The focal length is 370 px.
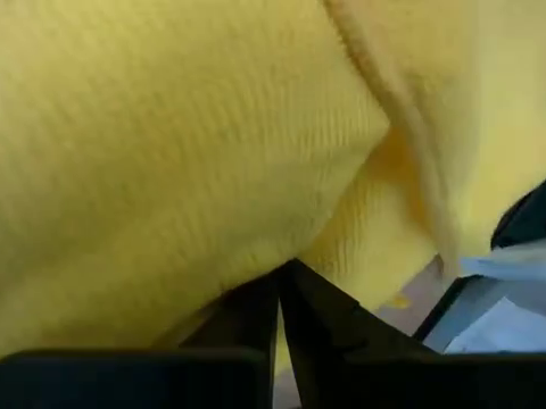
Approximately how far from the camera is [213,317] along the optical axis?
66 mm

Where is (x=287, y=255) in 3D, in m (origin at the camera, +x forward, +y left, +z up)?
(0.093, -0.003, -0.013)

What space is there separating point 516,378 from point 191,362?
3.1 centimetres

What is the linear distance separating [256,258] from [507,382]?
5.7 cm

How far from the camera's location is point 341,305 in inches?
2.92

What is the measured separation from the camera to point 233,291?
80 mm

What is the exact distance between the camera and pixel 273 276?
90 millimetres

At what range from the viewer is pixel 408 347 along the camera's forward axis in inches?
2.38

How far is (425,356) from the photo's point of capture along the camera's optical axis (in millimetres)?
39

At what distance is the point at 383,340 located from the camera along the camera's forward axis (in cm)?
6.1

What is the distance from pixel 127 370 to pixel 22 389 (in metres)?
0.011

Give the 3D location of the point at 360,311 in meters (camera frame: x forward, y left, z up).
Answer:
(0.072, -0.017, -0.021)

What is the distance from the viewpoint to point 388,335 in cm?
6.3

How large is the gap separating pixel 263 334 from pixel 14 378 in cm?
3.8

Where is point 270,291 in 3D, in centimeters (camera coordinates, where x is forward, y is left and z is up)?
(8.2, 0.1, -1.9)

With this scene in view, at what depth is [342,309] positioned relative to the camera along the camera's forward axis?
72mm
